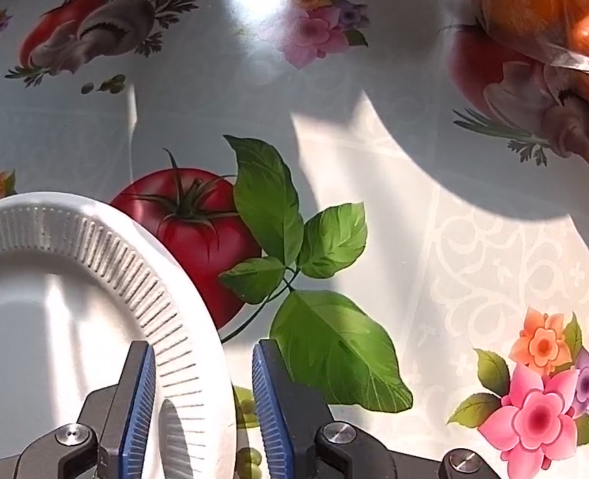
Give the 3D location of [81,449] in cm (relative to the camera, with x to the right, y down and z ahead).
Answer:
(-3.9, 4.2, 6.7)

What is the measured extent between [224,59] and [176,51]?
2.7cm

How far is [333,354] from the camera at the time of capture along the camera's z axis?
0.431 feet

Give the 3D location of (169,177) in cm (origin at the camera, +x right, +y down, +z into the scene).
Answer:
(-4.9, -2.4, 15.9)

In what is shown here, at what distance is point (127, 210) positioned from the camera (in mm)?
157

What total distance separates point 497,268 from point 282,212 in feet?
0.259

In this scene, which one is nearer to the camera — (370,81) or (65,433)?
(65,433)

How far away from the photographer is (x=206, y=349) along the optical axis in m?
0.122

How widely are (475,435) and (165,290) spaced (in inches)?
4.45

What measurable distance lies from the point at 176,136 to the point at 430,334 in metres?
0.123

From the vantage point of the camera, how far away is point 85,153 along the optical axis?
0.170 meters

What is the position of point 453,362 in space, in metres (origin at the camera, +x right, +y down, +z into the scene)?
(0.053, 0.038, 0.126)

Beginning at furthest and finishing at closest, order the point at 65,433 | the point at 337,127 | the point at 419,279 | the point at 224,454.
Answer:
the point at 337,127 → the point at 419,279 → the point at 224,454 → the point at 65,433

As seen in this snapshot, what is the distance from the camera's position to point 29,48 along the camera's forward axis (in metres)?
0.206

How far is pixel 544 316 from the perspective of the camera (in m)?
0.126

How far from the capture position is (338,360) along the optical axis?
0.131m

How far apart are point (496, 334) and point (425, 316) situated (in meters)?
0.026

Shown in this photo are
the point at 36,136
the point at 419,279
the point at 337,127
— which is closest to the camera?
the point at 419,279

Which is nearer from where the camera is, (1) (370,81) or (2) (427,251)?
(2) (427,251)

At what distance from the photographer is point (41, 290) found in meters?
0.144

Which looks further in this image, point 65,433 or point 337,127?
point 337,127

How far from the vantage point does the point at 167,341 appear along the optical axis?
12.7cm

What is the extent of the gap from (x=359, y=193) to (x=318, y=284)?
0.035m
